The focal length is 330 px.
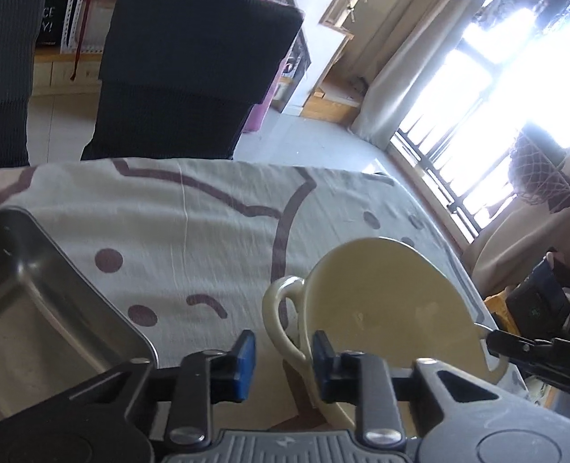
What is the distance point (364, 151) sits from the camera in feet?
7.77

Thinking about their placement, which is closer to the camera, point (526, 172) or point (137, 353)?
point (137, 353)

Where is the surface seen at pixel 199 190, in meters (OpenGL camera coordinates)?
(-0.072, 0.035, -0.275)

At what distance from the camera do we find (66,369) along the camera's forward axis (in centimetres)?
14.4

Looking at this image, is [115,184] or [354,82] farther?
[354,82]

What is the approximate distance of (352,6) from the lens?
1664mm

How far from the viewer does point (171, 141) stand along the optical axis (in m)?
0.75

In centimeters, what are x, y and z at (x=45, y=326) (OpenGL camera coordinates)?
(-13.9, -5.2, -15.1)

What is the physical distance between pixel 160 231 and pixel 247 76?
1.860ft

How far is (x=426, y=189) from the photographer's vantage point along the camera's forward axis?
2.32 meters

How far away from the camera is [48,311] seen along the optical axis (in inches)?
6.19

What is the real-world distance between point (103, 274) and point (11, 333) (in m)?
0.07

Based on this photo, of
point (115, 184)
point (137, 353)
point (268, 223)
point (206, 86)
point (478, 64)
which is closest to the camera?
point (137, 353)

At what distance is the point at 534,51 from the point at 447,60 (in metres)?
0.74

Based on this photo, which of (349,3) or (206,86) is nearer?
(206,86)

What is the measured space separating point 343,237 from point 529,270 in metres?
1.94

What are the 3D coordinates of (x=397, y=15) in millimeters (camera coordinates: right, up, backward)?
(900, 1772, -2189)

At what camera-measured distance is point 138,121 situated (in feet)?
2.22

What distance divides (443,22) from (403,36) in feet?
1.22

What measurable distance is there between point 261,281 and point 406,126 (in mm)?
2698

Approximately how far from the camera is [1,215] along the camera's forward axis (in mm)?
135

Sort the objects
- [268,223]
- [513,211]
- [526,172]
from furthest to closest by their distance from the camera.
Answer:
[513,211], [526,172], [268,223]

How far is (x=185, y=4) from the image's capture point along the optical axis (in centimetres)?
50.0
